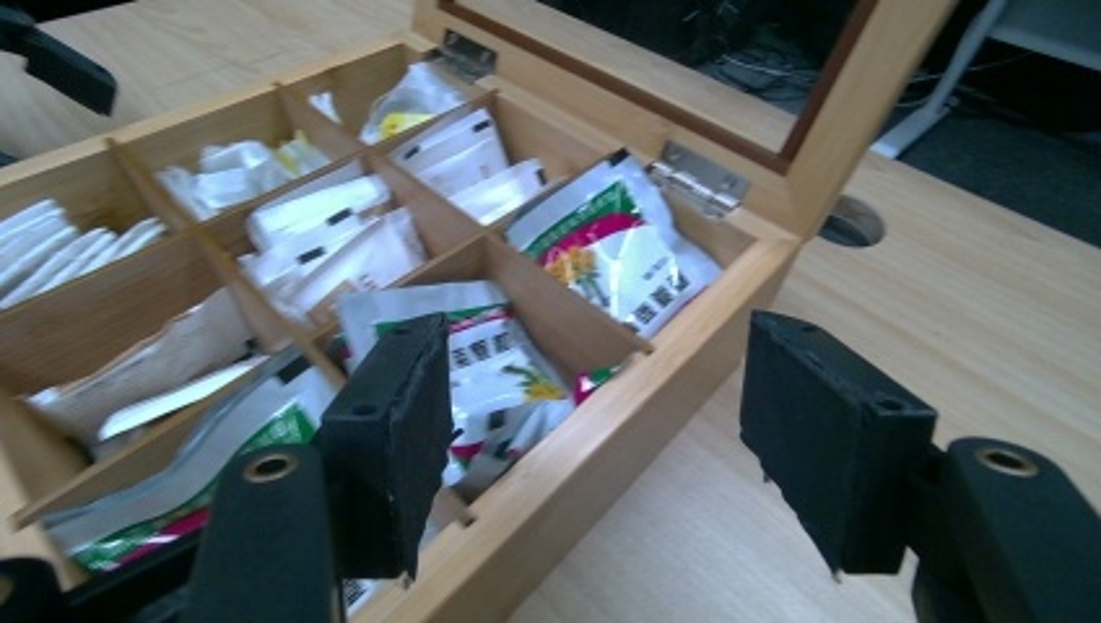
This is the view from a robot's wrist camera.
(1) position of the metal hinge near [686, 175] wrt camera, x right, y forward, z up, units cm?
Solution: [5.4, 22.1, 5.3]
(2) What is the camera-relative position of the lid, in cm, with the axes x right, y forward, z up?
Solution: [3.6, 23.0, 8.8]
